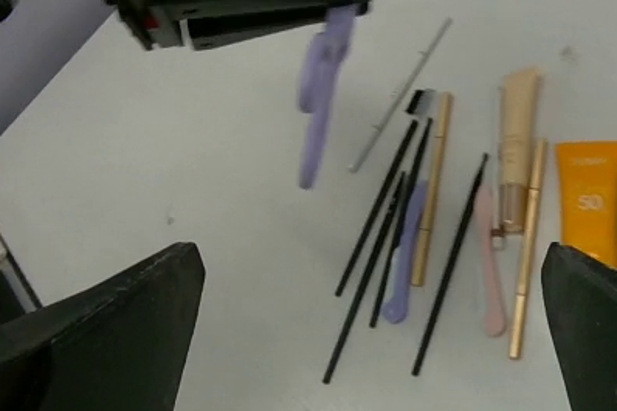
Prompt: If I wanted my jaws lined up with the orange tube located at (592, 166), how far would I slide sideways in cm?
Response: 14.4 centimetres right

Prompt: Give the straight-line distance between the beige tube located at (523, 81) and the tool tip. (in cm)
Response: Roughly 33.1 centimetres

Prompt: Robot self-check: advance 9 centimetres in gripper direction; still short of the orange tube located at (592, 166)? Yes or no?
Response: Yes

